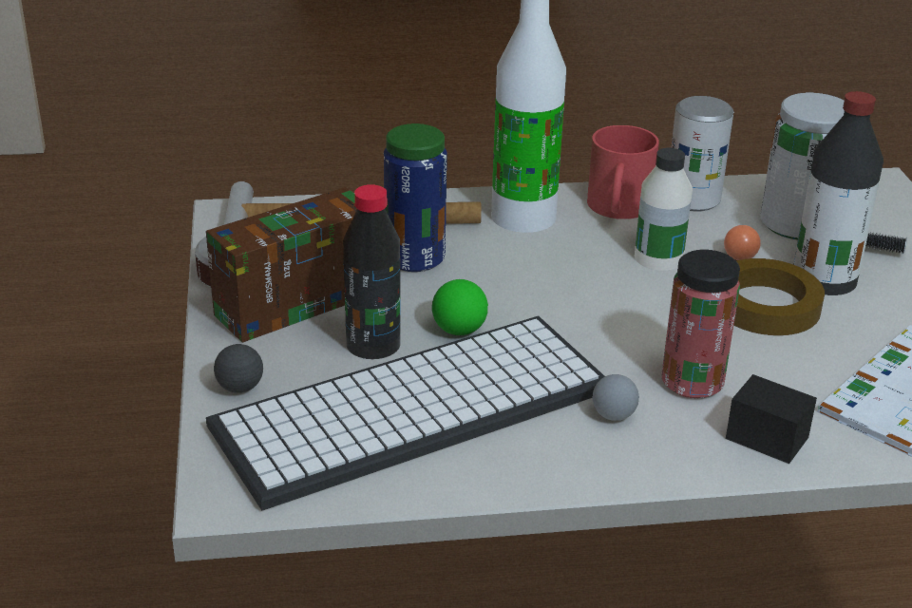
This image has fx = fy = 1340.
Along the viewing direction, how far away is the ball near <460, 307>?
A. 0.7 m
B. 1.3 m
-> B
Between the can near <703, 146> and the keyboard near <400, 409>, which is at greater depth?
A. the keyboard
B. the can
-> B
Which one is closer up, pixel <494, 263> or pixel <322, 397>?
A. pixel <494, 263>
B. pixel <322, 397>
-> B
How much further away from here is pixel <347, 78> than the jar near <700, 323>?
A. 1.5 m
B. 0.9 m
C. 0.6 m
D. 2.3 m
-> D
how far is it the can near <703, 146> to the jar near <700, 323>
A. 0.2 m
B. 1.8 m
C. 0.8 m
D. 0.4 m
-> D
